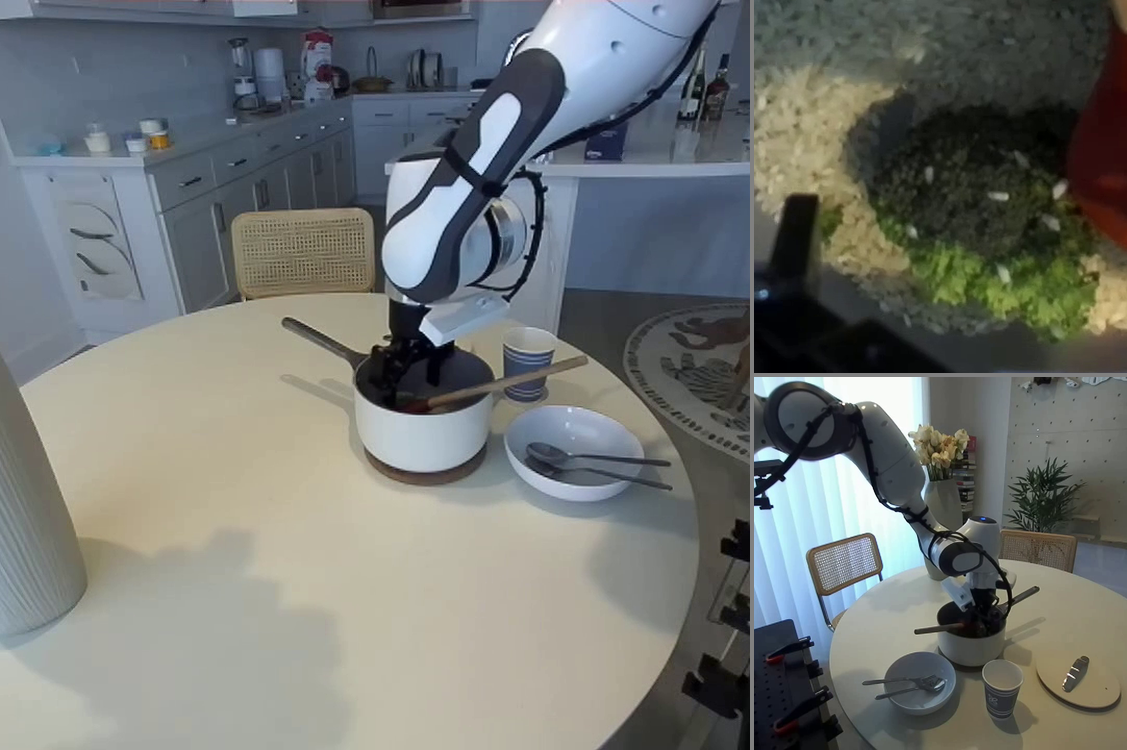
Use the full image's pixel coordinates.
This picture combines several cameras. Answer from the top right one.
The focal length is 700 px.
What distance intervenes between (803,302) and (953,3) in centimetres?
9.8

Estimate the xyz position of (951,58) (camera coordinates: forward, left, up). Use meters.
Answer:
(0.187, -0.003, 0.034)

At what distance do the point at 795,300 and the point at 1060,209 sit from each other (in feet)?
0.27

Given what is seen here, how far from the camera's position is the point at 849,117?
0.620ft

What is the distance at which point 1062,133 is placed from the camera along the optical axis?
188mm

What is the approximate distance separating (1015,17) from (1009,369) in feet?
0.35

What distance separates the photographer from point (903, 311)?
0.22m

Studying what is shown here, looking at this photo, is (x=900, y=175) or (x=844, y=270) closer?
(x=900, y=175)

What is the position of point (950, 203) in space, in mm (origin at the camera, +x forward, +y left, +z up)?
(175, -2, -4)

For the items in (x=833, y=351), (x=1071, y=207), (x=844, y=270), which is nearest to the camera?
(x=833, y=351)

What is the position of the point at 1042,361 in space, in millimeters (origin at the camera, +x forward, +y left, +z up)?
(224, -31, -54)

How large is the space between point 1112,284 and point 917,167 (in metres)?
0.08

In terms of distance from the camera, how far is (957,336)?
224 mm

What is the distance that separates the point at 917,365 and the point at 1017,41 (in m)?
0.12

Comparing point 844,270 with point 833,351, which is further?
point 844,270

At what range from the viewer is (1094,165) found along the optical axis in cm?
15.5

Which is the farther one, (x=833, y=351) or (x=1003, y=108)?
(x=1003, y=108)

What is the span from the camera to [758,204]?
0.636 ft

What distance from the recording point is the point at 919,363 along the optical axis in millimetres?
92

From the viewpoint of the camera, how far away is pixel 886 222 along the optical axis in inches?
7.32

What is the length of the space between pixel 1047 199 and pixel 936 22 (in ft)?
0.18

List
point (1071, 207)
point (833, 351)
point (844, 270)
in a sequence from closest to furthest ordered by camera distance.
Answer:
point (833, 351), point (1071, 207), point (844, 270)

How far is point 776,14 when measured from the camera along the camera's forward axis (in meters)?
0.18
